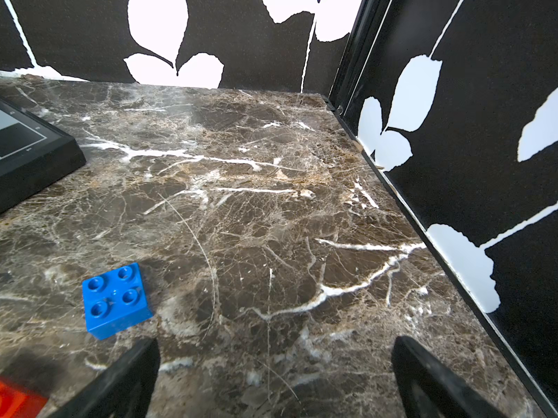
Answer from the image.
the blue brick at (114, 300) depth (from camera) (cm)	14
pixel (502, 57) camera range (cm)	24
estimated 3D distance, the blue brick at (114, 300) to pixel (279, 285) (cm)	11
